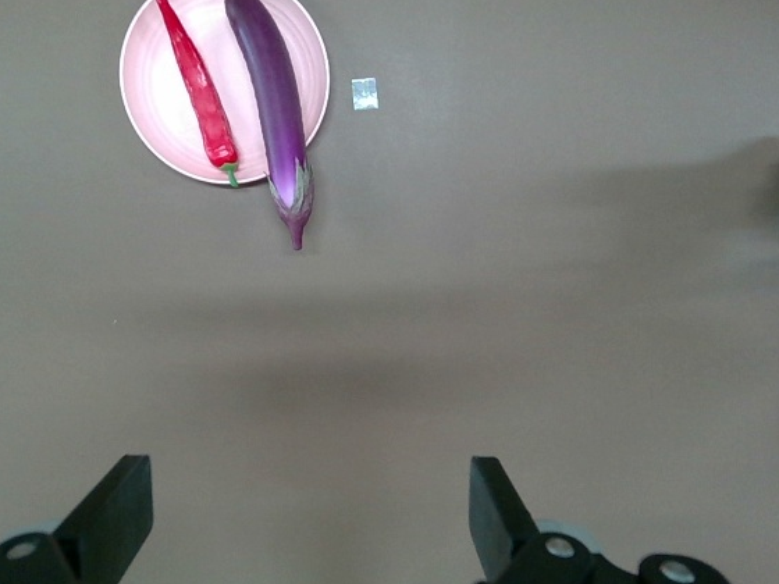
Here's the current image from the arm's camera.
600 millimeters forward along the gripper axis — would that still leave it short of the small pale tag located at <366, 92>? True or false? false
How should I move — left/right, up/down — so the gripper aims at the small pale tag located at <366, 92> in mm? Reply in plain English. 29 millimeters right and 200 millimeters up, then it's aligned.
